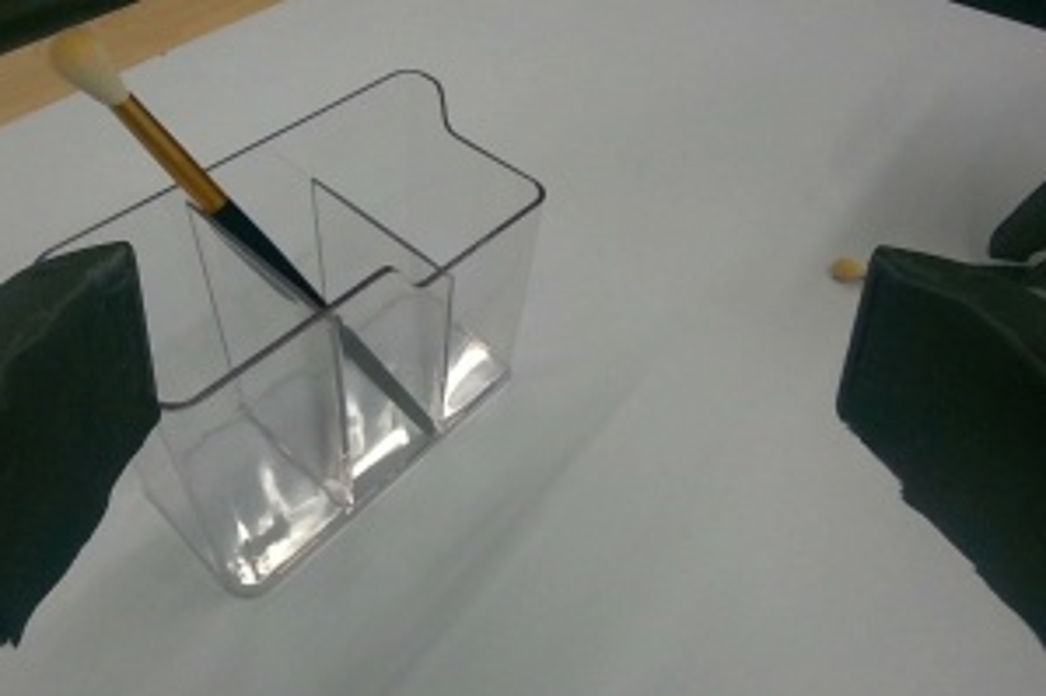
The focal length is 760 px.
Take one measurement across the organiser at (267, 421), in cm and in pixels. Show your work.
True span ≈ 11.4 cm
Edges: (245, 148), (408, 465)
Span in pixels = sqrt((408 - 245)^2 + (465 - 148)^2) = 356 px
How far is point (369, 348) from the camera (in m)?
0.193
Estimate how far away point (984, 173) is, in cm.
38.3
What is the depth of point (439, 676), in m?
0.216
